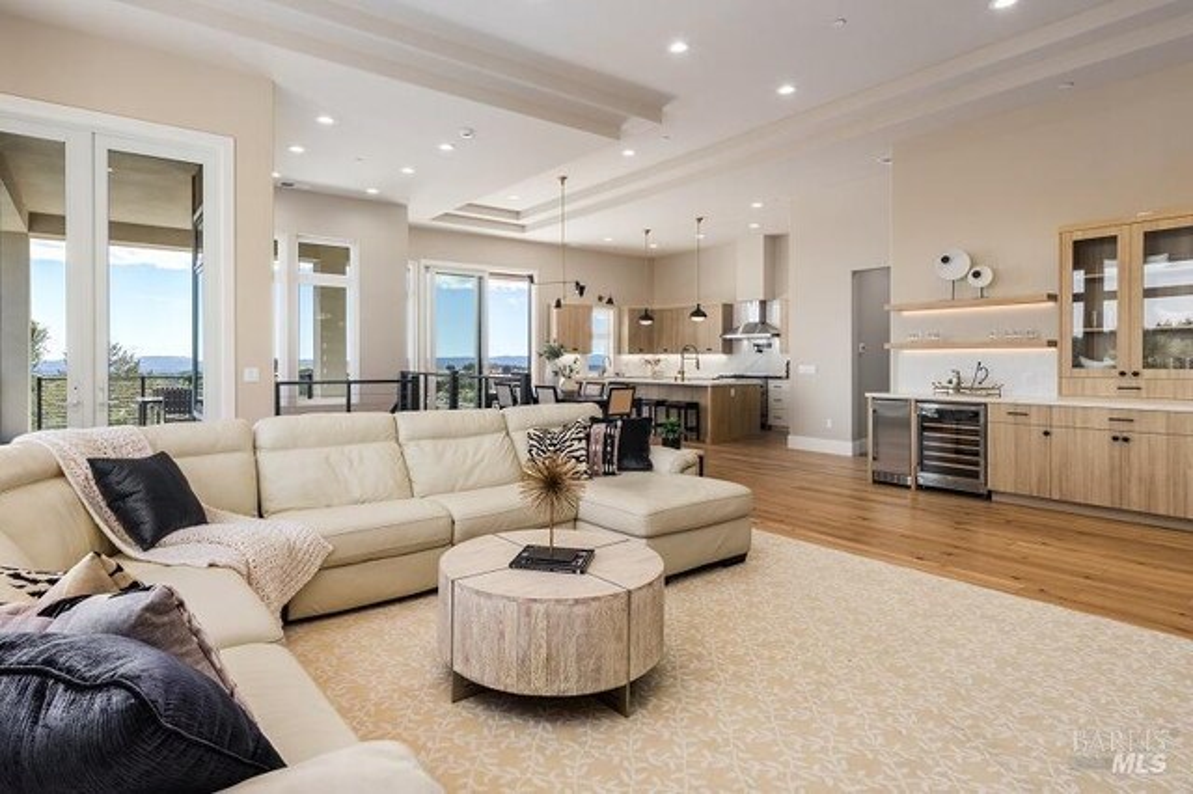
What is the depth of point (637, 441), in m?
4.527
